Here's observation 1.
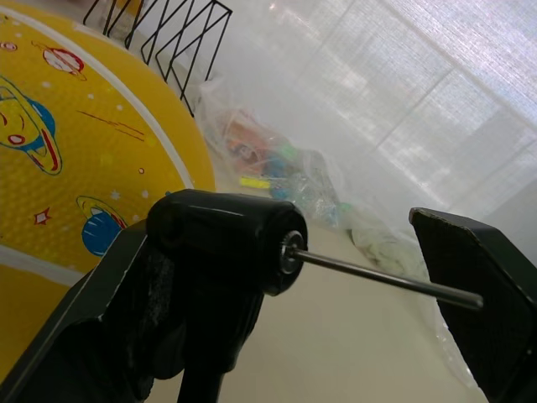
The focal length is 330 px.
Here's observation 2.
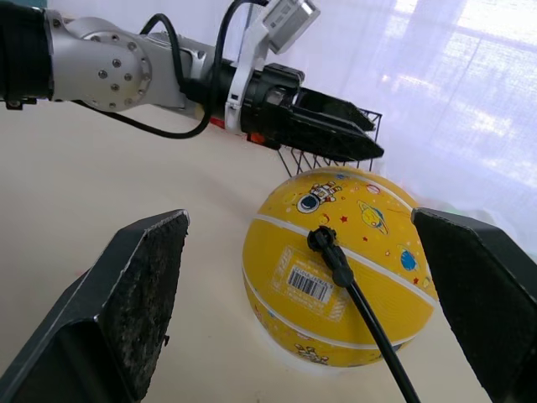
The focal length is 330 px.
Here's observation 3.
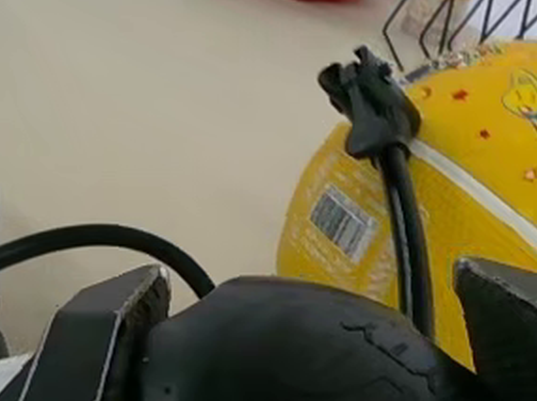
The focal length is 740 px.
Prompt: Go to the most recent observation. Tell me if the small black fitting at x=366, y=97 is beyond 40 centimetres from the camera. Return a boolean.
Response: False

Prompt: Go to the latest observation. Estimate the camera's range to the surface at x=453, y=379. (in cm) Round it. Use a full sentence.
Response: The surface at x=453, y=379 sits 8 centimetres from the camera.

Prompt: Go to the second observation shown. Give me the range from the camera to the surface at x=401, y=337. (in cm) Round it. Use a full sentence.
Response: The z-distance from the camera to the surface at x=401, y=337 is 25 centimetres.

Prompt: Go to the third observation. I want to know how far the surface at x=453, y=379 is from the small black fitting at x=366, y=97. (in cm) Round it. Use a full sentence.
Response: The segment joining the surface at x=453, y=379 and the small black fitting at x=366, y=97 has a length of 15 centimetres.

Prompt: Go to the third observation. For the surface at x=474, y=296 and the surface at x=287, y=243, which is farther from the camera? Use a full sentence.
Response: From the camera's viewpoint, the farther of the surface at x=474, y=296 and the surface at x=287, y=243 is the surface at x=287, y=243.

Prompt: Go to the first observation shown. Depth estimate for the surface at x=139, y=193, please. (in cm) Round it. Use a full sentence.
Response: The picture puts the surface at x=139, y=193 at a depth of 11 centimetres.

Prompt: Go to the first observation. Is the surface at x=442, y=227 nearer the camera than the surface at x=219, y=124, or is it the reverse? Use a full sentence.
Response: Of the surface at x=442, y=227 and the surface at x=219, y=124, nearest the camera position is the surface at x=442, y=227.

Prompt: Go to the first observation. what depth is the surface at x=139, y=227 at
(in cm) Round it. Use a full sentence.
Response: The scene depth at the surface at x=139, y=227 is 8 centimetres.

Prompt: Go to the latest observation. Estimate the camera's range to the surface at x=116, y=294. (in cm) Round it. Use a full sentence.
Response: The surface at x=116, y=294 appears at a camera distance of 8 centimetres.

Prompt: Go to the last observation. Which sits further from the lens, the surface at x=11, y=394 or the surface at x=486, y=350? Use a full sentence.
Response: Between the surface at x=486, y=350 and the surface at x=11, y=394, the object deeper in the scene is the surface at x=486, y=350.

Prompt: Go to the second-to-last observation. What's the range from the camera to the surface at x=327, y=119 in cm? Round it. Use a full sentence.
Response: The distance from the camera to the surface at x=327, y=119 is 23 centimetres.

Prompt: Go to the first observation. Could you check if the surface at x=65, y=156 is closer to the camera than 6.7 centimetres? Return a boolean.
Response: False

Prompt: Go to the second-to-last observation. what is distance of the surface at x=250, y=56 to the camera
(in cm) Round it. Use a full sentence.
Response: The surface at x=250, y=56 sits 24 centimetres from the camera.

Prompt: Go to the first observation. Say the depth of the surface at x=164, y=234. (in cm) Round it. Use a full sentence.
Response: Measured from the camera, the surface at x=164, y=234 is 7 centimetres away.

